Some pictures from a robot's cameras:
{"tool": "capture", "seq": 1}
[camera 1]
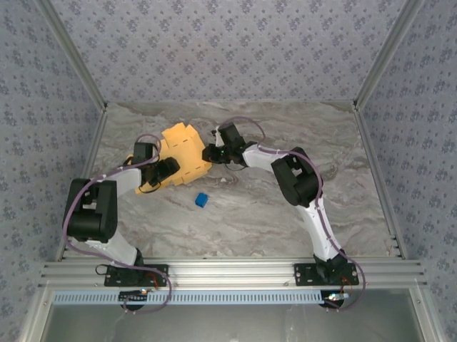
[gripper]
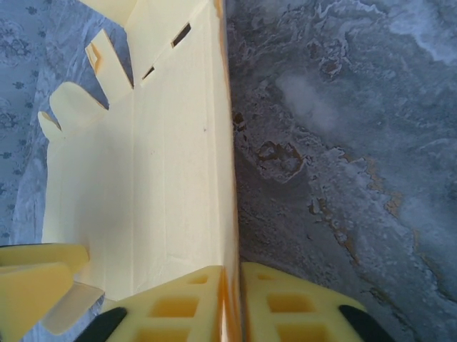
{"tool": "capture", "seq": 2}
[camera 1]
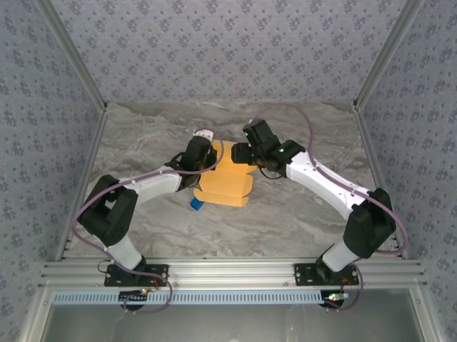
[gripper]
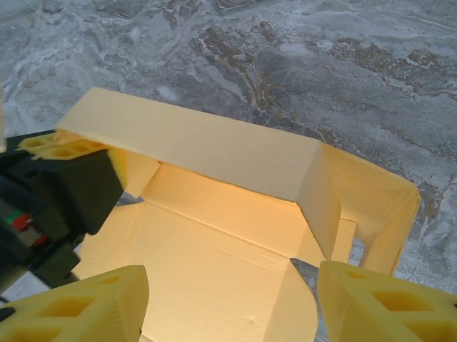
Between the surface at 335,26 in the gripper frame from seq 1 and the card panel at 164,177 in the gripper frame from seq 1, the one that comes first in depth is the surface at 335,26 in the gripper frame from seq 1.
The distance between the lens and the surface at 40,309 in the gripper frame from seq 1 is 0.138 m.
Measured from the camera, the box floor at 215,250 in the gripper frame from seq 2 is 0.230 m away.
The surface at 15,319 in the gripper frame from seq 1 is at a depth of 0.128 m.
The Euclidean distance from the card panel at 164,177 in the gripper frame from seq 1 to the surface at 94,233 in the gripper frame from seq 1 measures 0.104 m.
